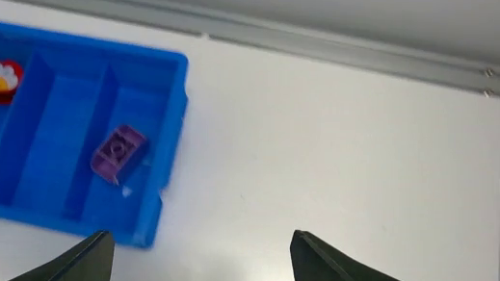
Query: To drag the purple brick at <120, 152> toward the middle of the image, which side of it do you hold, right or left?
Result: right
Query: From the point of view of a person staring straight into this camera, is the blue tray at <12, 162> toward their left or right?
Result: right
